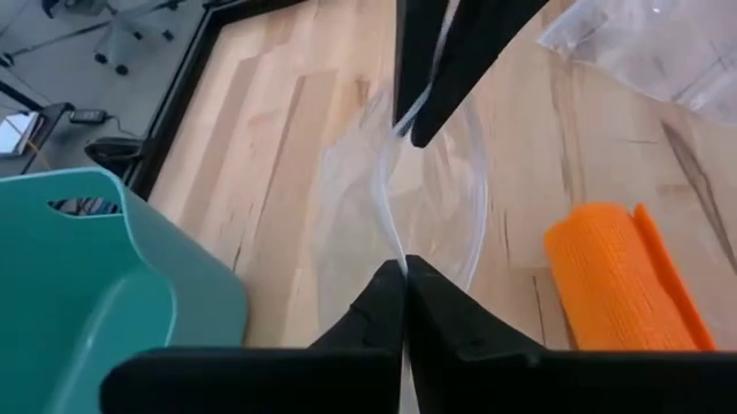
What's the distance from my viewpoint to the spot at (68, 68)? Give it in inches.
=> It's about 109.1 in away.
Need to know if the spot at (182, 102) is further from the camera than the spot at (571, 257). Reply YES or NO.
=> YES.
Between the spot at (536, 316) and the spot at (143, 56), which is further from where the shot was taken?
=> I think the spot at (143, 56).
